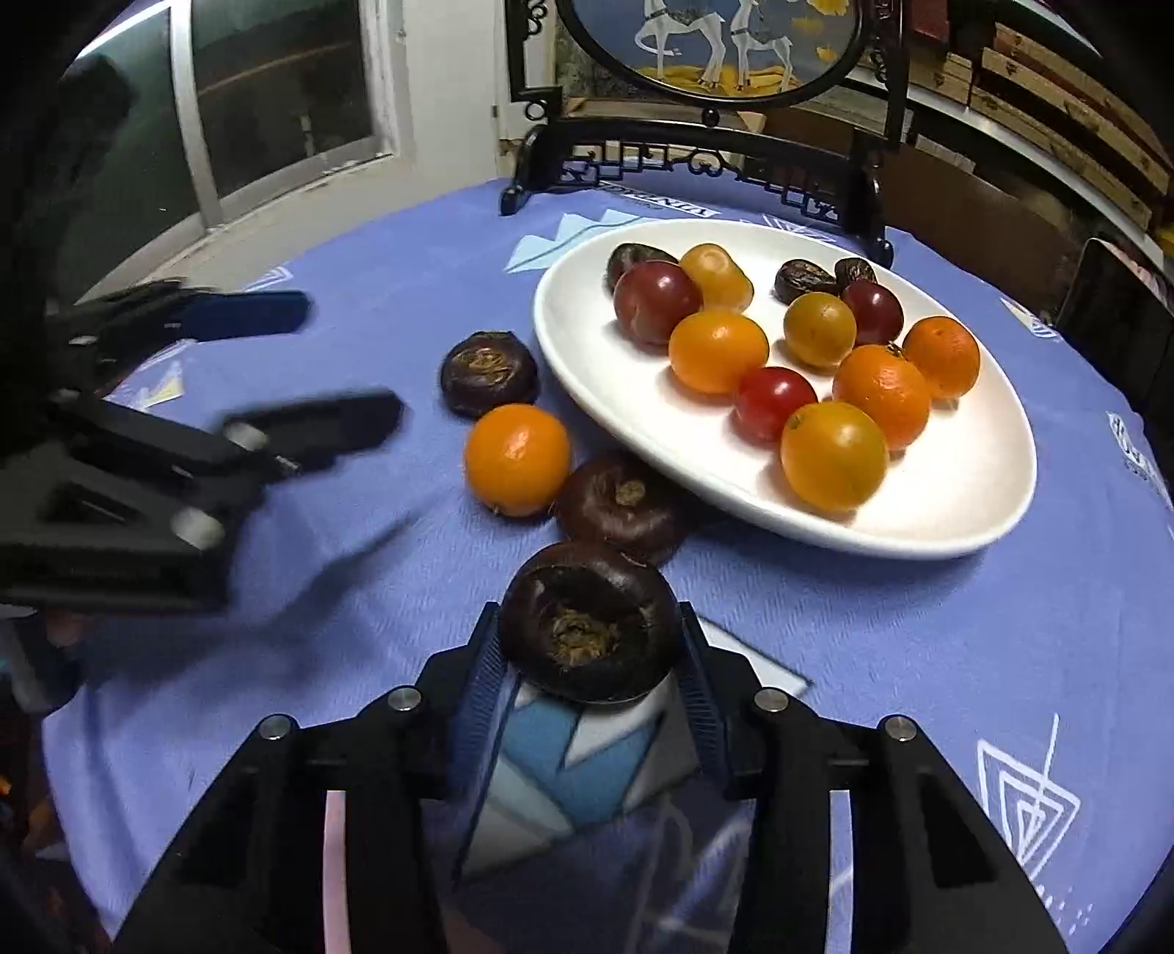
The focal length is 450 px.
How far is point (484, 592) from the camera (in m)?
0.135
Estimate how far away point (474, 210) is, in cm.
37.5
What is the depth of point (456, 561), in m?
0.142
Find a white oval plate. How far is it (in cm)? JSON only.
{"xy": [960, 488], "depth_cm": 14.6}
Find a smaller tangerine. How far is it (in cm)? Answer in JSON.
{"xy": [519, 448], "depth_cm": 13.5}
